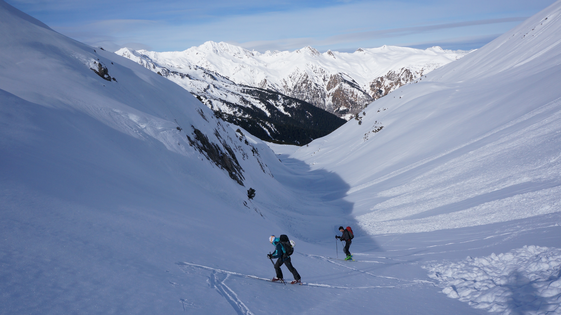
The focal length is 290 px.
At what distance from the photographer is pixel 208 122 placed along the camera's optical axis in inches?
1245

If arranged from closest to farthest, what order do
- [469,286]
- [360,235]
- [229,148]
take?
1. [469,286]
2. [360,235]
3. [229,148]

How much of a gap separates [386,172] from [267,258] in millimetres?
24167

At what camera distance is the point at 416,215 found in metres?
21.4

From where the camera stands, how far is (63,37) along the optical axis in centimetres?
2480

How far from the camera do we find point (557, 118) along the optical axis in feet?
71.5

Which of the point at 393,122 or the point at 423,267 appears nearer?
the point at 423,267

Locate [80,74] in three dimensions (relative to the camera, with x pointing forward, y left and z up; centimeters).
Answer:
(2061, 1409, 589)

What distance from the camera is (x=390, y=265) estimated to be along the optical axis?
1374cm

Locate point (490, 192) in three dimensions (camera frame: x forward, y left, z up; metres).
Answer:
(19.12, -13.74, -2.26)

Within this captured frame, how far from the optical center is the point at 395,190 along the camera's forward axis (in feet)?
86.0

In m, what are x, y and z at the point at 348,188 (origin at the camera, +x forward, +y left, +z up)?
(34.53, -8.03, -3.66)

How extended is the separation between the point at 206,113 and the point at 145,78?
23.7ft

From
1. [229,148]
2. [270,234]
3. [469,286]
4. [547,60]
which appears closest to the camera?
[469,286]

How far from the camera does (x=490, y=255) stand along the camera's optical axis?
11.7 metres

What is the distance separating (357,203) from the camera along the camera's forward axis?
28484mm

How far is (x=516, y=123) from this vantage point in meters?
25.0

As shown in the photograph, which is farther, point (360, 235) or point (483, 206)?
point (360, 235)

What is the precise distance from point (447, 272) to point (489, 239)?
411cm

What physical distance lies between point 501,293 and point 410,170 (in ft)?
69.5

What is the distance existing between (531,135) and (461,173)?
5.46 meters

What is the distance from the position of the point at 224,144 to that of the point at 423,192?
1956 centimetres

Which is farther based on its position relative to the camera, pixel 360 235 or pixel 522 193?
pixel 360 235
